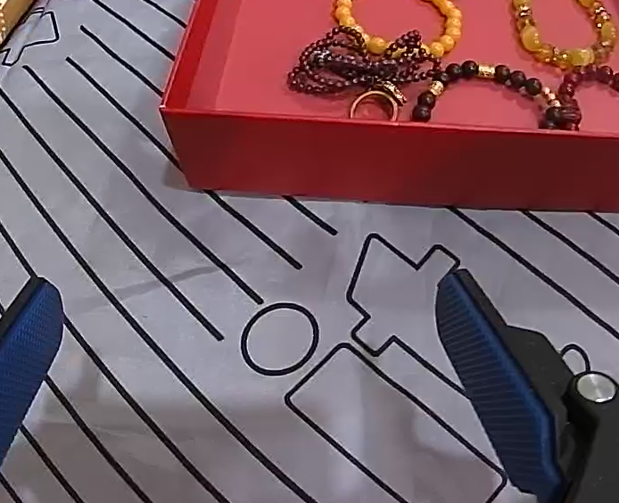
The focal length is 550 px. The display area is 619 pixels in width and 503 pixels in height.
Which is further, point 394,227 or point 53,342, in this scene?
point 394,227

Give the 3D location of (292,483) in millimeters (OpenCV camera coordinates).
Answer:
(-3, 75, 166)

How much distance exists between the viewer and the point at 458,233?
0.202m

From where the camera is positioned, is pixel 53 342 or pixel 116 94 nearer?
pixel 53 342

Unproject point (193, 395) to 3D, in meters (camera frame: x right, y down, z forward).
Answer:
(-0.037, 0.049, 0.178)

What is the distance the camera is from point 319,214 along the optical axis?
0.680ft

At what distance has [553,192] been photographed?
0.628 ft

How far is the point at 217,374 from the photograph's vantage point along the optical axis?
0.595 feet

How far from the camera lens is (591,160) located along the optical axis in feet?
0.563

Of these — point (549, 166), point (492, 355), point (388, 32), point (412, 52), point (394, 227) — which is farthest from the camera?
point (388, 32)

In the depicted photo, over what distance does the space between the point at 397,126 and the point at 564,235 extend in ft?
0.293

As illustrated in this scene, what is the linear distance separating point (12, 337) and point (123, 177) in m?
0.137

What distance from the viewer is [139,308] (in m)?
0.191

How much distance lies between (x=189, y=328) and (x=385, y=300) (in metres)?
0.069

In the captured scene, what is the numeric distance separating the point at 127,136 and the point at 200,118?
0.069 meters

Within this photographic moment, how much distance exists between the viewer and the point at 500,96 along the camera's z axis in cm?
22.9

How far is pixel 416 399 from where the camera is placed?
177mm

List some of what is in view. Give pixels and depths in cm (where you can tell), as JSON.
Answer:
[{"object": "orange bead bracelet", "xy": [394, 12]}, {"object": "red tray", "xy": [468, 169], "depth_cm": 18.0}, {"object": "yellow bead bracelet", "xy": [566, 26]}]
